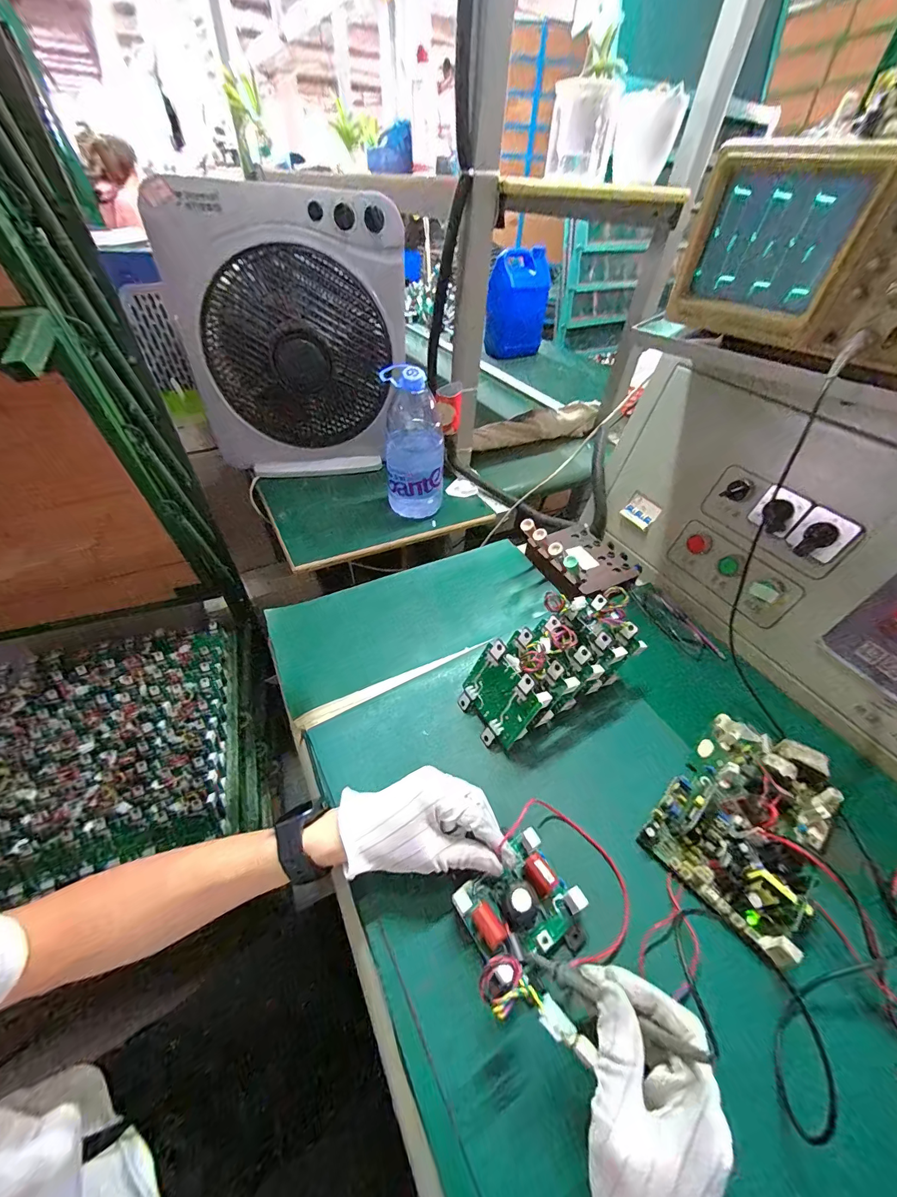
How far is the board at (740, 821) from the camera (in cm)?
37.7
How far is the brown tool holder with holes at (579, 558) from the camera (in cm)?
63.1
